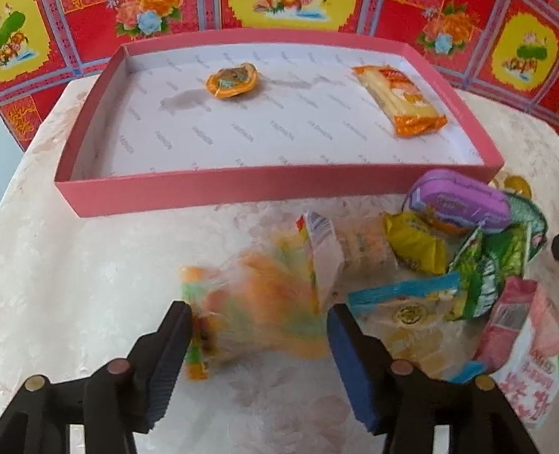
lens-to-pixel [113, 187] distance ... 12.9 centimetres.
3D distance between pixel [396, 396] and pixel [366, 228] ... 8.3 centimetres.
more remote of pixel [277, 112] and pixel [380, 317] ... Pixel [277, 112].
depth reading for pixel [396, 396] ... 6.5 centimetres.
pixel [131, 56] observed depth ... 21.4 centimetres.
distance from camera to pixel [366, 228] ... 13.5 centimetres.
